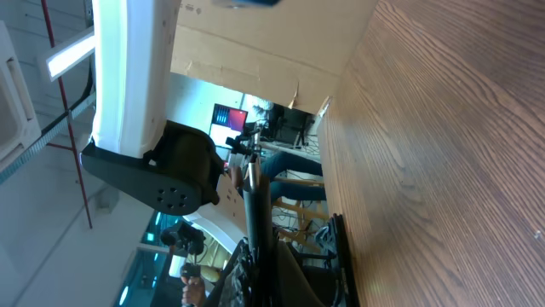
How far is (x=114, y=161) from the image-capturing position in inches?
10.31

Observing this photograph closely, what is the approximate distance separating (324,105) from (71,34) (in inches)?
162.01

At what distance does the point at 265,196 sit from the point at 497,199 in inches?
11.71

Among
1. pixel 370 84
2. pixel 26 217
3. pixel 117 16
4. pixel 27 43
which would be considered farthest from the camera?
pixel 26 217

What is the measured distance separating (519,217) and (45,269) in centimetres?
569.0

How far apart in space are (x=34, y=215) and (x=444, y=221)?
519.5 centimetres

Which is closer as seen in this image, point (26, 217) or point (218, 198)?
point (218, 198)

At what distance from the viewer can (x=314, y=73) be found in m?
0.851

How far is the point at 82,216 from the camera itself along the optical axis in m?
4.929

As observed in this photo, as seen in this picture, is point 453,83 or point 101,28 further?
point 453,83

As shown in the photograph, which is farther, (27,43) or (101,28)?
(27,43)

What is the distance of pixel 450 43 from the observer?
38.7cm

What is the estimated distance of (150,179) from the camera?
0.899ft

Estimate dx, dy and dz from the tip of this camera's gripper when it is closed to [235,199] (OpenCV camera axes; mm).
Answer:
(-45, 26, 264)

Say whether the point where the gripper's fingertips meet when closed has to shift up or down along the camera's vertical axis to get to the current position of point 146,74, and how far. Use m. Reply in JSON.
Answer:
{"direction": "up", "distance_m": 0.098}

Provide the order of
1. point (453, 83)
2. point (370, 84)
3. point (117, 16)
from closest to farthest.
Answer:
point (117, 16) → point (453, 83) → point (370, 84)

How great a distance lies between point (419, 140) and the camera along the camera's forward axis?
1.330 feet

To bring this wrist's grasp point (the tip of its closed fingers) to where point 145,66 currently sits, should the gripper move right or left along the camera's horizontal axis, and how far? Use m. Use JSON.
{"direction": "left", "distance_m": 0.099}

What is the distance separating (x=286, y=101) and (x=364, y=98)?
1.215 ft

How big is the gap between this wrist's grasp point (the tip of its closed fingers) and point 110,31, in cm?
20.1

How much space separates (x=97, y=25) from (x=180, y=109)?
465.2 centimetres

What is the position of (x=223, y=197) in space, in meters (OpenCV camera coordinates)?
(-0.057, 0.055, 0.337)

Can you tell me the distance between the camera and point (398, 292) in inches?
14.77

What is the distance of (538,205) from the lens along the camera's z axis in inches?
9.36

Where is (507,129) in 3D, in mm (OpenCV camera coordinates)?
(242, -24, 279)

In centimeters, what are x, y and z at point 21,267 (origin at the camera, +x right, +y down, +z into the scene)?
(-345.3, 159.5, 381.1)

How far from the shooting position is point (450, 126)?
1.160ft
